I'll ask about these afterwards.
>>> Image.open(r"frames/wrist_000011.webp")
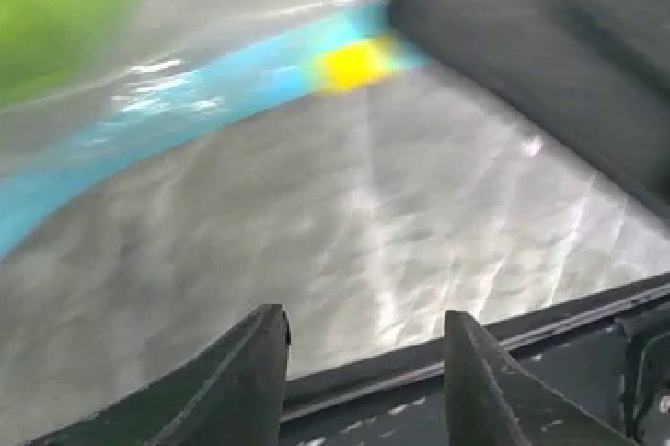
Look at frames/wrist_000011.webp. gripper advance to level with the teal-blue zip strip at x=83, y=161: 2 inches.
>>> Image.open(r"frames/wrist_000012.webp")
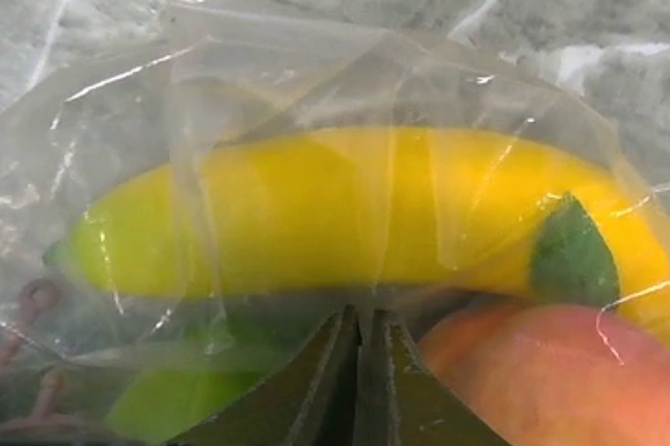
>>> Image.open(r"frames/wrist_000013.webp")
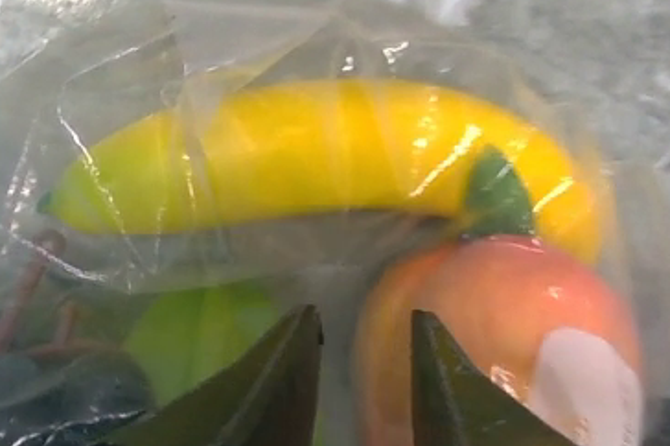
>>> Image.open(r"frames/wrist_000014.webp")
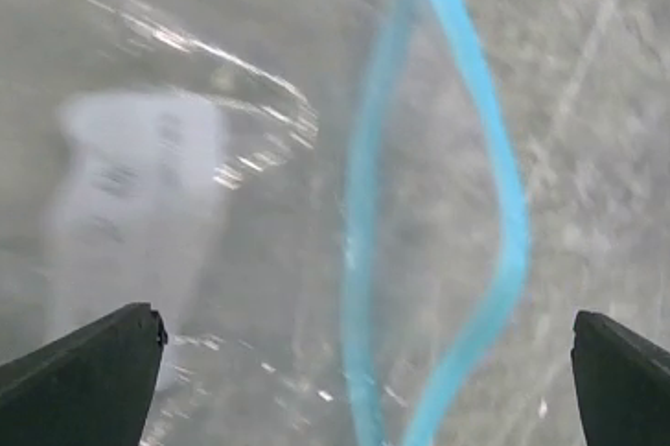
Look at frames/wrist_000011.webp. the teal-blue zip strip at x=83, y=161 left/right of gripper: Left.
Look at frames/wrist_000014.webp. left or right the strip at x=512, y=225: Right.
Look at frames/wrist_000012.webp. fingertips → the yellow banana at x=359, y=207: 1 inch.
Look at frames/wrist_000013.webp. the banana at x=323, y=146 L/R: Left.
